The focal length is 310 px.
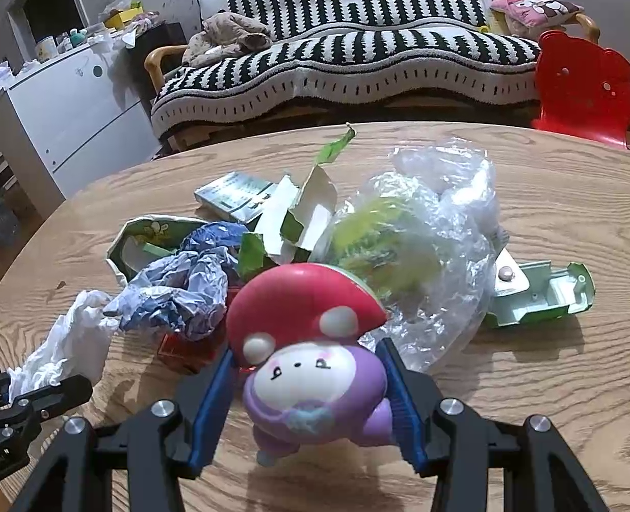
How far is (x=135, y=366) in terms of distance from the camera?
19.4 cm

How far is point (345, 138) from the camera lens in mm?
217

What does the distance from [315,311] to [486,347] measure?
0.12 m

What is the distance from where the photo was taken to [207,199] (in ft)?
0.97

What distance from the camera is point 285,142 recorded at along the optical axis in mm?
390

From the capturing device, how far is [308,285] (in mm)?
95

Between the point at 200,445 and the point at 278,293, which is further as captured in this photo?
the point at 278,293

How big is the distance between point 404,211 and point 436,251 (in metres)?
0.02

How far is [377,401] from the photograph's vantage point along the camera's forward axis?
89 mm

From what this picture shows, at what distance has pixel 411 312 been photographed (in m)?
0.13

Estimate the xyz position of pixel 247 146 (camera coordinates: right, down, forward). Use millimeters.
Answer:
(-92, -152, 410)

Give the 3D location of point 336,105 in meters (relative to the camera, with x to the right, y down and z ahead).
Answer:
(0.068, -0.460, 0.880)

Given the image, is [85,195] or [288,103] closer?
[85,195]

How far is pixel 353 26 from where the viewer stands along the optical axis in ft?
3.46

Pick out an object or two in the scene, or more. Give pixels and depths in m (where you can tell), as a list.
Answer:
- mushroom toy [307, 340]: 0.097 m
- white cabinet [67, 110]: 0.949 m
- clear plastic bag [429, 253]
- flattened green carton [541, 294]: 0.155 m
- striped sofa [358, 59]: 0.782 m

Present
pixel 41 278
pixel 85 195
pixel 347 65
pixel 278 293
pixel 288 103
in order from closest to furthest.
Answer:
pixel 278 293, pixel 41 278, pixel 85 195, pixel 347 65, pixel 288 103

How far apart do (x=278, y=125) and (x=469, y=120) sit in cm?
61.2

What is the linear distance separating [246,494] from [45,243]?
0.54 metres
